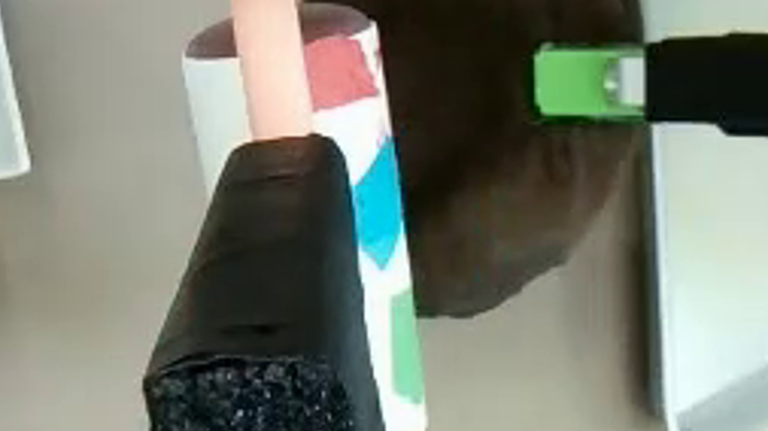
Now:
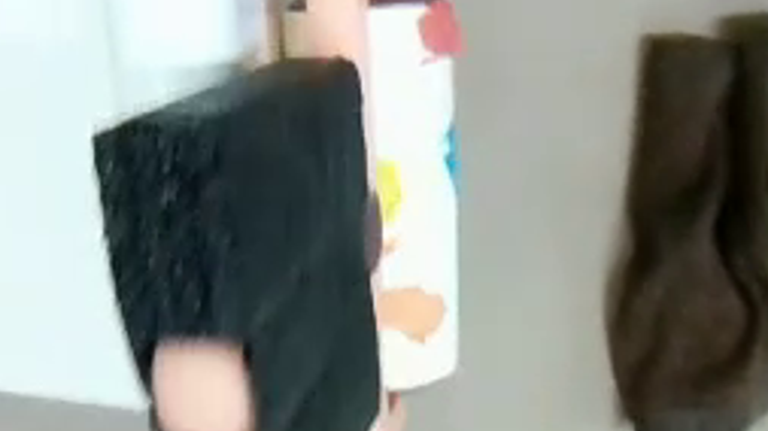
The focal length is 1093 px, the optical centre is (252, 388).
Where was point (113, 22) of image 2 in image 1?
out of view
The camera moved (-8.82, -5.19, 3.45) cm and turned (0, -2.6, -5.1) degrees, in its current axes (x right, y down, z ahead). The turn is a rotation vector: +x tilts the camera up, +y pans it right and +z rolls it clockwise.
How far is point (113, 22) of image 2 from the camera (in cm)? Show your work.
Match in image 1: out of view, so can't triangulate
Estimated depth ~ 20.4 cm
